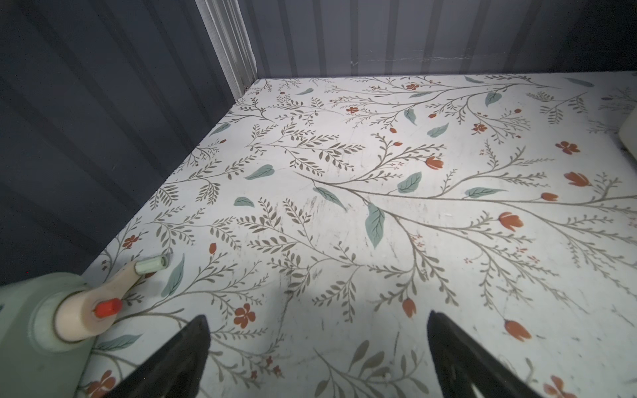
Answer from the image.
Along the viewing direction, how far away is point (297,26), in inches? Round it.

14 inches

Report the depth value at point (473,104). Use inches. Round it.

10 inches

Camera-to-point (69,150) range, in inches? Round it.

9 inches

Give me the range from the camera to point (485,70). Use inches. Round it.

13 inches

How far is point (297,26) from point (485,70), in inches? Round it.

12 inches

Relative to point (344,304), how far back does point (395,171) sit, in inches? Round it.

3 inches

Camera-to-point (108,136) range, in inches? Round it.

10 inches

